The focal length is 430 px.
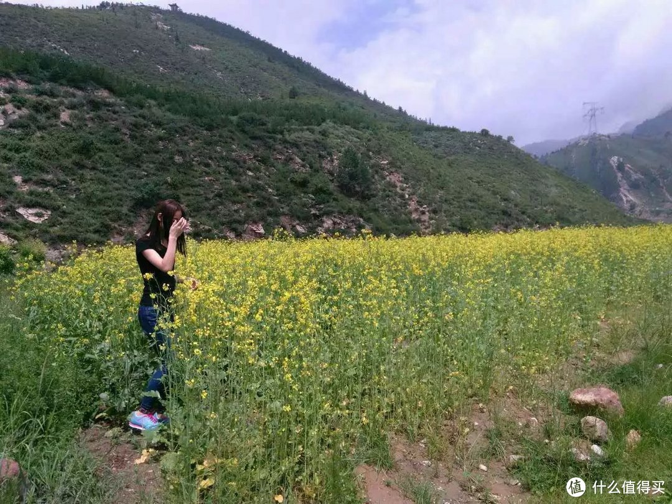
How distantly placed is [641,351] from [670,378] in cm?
77

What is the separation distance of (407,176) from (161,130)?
2000 cm

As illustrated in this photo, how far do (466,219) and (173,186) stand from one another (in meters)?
21.3

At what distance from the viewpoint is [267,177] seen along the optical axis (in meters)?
29.3

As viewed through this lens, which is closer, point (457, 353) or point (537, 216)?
point (457, 353)

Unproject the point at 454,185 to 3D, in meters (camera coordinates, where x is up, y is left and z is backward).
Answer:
(6.14, -10.99, -39.62)

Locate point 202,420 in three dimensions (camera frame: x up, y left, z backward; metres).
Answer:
(-1.19, 0.94, -3.02)

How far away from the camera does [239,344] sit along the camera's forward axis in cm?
356

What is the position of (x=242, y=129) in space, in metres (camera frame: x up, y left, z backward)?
(9.54, 7.27, -33.19)

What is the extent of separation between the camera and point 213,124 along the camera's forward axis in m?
31.3

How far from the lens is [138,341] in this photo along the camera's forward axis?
177 inches

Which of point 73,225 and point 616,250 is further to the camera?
point 73,225

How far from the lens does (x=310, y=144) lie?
35.3m

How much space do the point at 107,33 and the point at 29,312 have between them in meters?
61.6

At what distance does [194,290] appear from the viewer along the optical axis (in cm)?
385

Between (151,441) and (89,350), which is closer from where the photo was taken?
(151,441)

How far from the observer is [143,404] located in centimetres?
358

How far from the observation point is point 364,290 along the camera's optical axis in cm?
528

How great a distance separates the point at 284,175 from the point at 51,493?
28.6m

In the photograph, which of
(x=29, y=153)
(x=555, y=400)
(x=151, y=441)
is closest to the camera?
(x=151, y=441)

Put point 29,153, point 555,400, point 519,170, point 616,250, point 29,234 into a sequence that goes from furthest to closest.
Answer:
point 519,170
point 29,153
point 29,234
point 616,250
point 555,400

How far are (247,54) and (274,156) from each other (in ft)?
188

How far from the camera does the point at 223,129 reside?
31.5 metres
